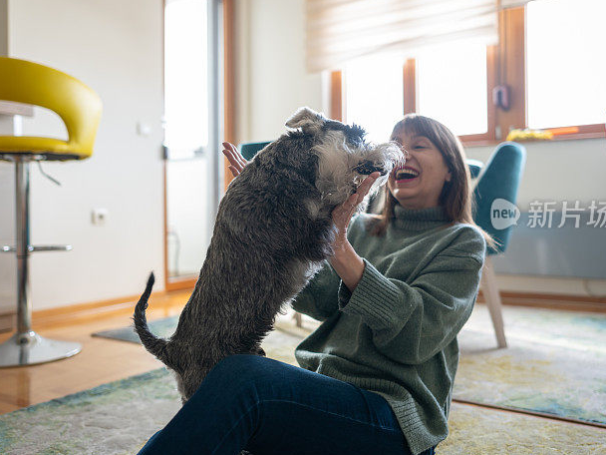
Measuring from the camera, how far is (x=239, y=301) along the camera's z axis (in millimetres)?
935

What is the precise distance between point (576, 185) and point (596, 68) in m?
0.88

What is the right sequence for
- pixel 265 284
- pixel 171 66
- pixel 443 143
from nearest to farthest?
pixel 265 284
pixel 443 143
pixel 171 66

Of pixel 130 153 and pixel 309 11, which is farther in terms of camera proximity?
pixel 309 11

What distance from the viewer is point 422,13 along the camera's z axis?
4180 millimetres

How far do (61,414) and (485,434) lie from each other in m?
1.36

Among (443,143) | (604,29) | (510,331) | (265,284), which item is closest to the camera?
(265,284)

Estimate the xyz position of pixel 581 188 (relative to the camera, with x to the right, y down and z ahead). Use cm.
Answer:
(192, -27, 364)

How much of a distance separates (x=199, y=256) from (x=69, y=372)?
8.58 feet

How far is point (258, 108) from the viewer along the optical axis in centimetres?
510

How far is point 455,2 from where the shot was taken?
4.03 meters

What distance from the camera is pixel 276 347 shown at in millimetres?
2648

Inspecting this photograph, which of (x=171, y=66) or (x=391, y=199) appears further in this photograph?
(x=171, y=66)

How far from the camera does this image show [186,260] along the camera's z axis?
4.90 meters

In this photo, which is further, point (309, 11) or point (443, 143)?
point (309, 11)

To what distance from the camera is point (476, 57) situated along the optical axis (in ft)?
13.7

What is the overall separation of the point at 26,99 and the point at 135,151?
5.53ft

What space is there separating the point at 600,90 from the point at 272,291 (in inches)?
146

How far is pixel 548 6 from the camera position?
3.90m

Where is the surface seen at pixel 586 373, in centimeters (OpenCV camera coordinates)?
(118, 61, 221)

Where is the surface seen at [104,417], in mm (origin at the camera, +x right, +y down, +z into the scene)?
(-643, 614, 1759)

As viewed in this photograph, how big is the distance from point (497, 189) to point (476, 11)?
200 cm

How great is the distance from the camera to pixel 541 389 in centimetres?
201
